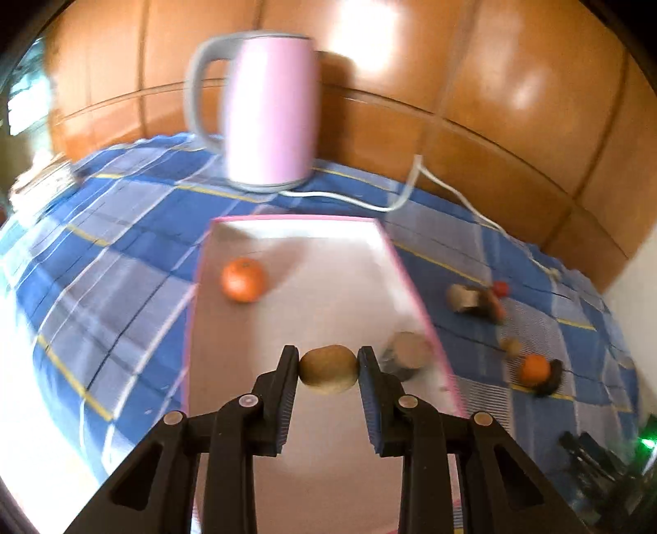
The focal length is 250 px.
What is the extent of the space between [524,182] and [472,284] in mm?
315

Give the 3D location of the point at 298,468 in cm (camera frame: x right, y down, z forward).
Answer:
(-1.9, 12.3, 13.8)

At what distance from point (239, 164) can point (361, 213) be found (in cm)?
19.2

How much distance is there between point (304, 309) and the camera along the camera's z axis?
22.6cm

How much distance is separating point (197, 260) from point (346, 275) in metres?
0.16

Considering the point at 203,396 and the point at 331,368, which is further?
the point at 203,396

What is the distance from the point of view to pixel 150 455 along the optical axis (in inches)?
1.81

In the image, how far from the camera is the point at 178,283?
0.22m

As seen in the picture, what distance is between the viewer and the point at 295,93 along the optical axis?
0.841 ft

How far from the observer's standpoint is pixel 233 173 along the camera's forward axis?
0.33 meters

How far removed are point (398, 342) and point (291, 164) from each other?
11.18 inches

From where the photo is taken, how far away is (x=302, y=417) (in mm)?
163

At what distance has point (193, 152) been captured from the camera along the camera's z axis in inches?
17.20

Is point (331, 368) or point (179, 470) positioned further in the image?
point (331, 368)

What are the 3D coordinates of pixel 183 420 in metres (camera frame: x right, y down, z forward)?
(-0.045, 0.042, 0.062)

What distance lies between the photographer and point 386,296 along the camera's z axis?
0.25m

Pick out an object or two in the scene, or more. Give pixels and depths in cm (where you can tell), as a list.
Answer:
- white cord [394,206]
- orange fruit [243,279]: 19.9 cm
- blue checked cloth [123,230]: 26.2 cm
- brown kiwi [327,370]: 10.2 cm
- pink-rimmed tray [394,255]
- pink kettle [269,111]: 26.2 cm

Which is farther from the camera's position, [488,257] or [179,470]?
[488,257]
